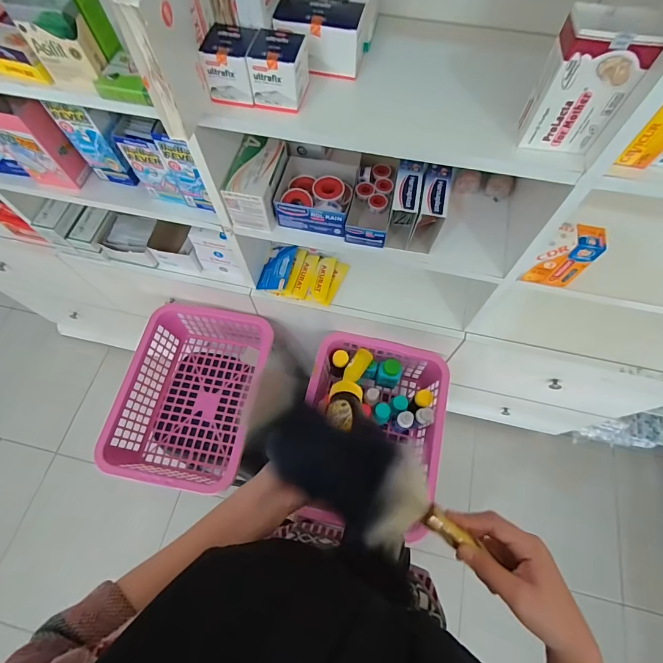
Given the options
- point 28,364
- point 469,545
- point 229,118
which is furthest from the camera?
point 28,364

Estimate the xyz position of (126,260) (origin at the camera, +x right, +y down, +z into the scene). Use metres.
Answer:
(-0.476, -0.165, 0.868)

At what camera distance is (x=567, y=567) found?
1.233 metres

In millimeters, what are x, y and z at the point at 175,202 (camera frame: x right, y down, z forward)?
(-282, -234, 677)

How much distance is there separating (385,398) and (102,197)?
776mm

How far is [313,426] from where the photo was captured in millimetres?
388

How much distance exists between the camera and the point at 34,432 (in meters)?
1.388

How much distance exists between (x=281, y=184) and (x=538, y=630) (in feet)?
2.129

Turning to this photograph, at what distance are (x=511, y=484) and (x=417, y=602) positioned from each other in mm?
1087

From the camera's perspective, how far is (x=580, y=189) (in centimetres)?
43.0

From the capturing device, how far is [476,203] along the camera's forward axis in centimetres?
67.2

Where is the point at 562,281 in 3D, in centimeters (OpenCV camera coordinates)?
(36.2, -7.9, 58.0)

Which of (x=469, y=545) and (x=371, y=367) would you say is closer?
(x=469, y=545)

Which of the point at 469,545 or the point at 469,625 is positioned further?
the point at 469,625

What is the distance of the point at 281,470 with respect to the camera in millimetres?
372

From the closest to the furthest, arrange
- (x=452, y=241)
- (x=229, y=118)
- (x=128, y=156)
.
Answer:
1. (x=229, y=118)
2. (x=128, y=156)
3. (x=452, y=241)

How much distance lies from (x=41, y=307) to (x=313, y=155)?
1.203 m

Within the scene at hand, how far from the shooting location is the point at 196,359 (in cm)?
102.7

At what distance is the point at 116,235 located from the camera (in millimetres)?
856

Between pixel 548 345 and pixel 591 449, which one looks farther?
pixel 591 449

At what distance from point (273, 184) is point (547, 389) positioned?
772 mm

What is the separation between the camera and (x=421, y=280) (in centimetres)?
87.6

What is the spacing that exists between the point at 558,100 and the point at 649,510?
4.790ft
